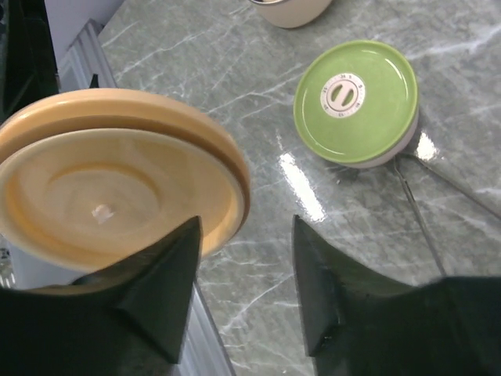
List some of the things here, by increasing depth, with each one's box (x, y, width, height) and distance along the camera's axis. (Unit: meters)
beige cup: [0, 89, 250, 183]; 0.132 m
green lidded round container: [294, 41, 125, 127]; 0.288 m

